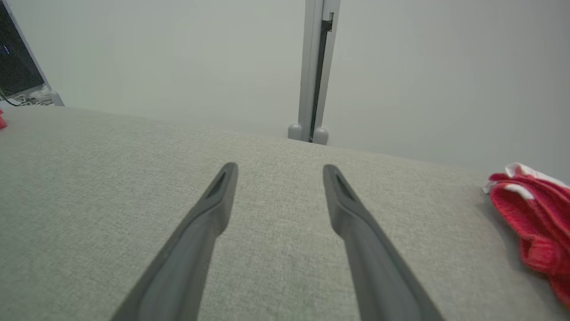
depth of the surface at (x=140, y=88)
660 millimeters
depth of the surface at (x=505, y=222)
188 millimeters
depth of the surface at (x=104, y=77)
676 millimeters
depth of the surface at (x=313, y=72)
499 millimeters
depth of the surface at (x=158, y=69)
603 millimeters
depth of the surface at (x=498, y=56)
381 millimeters
